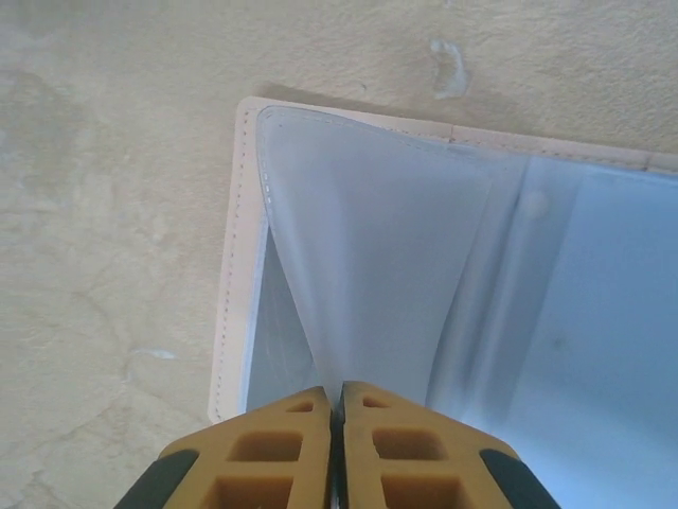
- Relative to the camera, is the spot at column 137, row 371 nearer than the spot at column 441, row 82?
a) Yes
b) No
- b) No
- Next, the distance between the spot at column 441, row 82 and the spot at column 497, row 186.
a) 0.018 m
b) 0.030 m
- b) 0.030 m
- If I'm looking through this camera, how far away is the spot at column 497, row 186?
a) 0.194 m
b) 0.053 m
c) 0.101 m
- c) 0.101 m
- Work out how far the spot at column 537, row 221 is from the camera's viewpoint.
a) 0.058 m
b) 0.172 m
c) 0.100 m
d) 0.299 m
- c) 0.100 m
